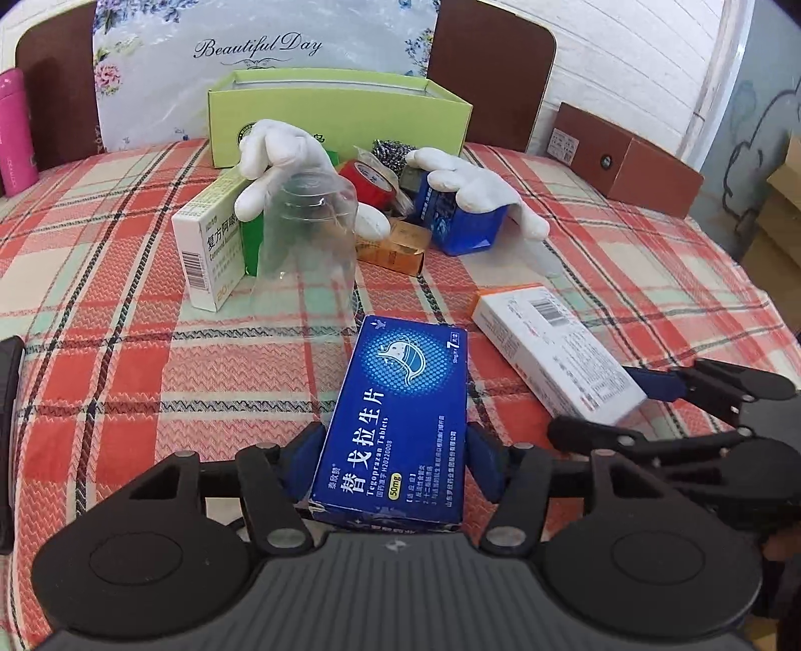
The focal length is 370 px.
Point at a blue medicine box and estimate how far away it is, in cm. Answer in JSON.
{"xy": [390, 471], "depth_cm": 12.9}
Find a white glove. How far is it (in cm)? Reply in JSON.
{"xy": [479, 188], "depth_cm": 24.6}
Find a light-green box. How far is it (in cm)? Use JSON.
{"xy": [346, 109], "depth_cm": 31.9}
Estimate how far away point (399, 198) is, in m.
0.284
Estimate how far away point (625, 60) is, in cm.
45.9
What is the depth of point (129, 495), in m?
0.064
